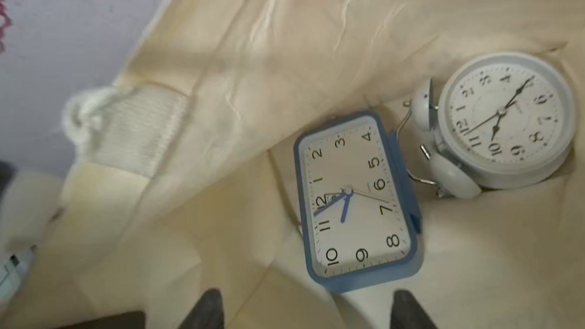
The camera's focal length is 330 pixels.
Suppose the left side of the image were blacked out. Would the white round alarm clock at pixel [502, 125] be hidden? Format: JSON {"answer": "no"}
Is the white round alarm clock at pixel [502, 125] farther from the left or right edge of the photo? Format: JSON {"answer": "left"}
